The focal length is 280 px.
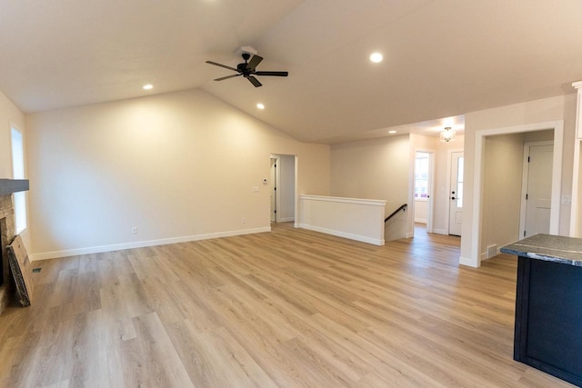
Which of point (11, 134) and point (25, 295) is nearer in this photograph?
point (25, 295)

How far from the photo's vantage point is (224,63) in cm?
471

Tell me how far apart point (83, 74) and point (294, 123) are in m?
4.19

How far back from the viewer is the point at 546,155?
5191 millimetres

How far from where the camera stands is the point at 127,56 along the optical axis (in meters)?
3.45

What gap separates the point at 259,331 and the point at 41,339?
1908 mm

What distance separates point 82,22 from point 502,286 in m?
5.44

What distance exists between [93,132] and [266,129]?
3.76 meters

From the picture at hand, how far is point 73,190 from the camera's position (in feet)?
16.8

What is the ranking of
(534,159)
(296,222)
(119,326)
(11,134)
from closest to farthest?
(119,326) → (11,134) → (534,159) → (296,222)

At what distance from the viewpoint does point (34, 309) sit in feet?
10.1

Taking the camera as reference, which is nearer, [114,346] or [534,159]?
[114,346]

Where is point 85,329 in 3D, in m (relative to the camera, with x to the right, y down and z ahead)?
(-1.94, 1.27, 2.66)

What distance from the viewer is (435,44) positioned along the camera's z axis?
3.25 meters

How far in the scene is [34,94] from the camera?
3.90 meters

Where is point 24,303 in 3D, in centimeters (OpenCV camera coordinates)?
(-295, 122, 313)

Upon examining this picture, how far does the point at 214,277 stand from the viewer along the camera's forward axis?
13.2 ft

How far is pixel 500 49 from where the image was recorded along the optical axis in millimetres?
3090

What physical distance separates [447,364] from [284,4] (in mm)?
3763

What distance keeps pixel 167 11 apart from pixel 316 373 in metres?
3.39

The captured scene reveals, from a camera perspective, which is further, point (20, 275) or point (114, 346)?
point (20, 275)

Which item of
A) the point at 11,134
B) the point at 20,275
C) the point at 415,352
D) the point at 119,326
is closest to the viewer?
the point at 415,352

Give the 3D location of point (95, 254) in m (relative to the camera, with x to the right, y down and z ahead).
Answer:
(-3.62, 1.13, 5.22)
